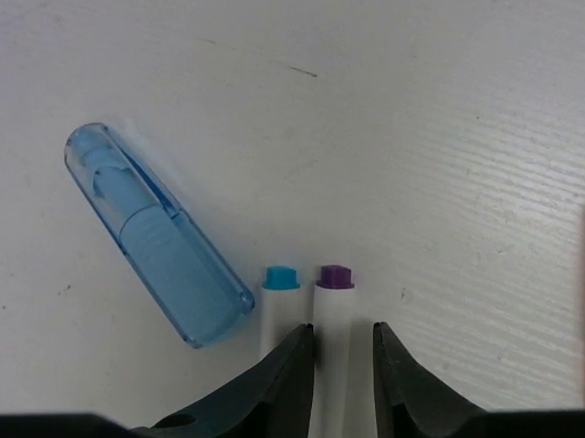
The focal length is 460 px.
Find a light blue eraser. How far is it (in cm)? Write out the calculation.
Position in the image: (204, 299)
Edges: (72, 134), (231, 333)
Span in the image = sqrt((231 - 72)**2 + (333 - 134)**2) = 255 px
True span ~ 8.6 cm
Depth = focal length * true span / span in the image = 460 * 8.6 / 255 = 15.5 cm
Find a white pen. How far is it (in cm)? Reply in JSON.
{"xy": [335, 296], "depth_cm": 14.9}
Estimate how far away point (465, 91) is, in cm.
14.8
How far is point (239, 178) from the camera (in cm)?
15.6
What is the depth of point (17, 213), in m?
0.163
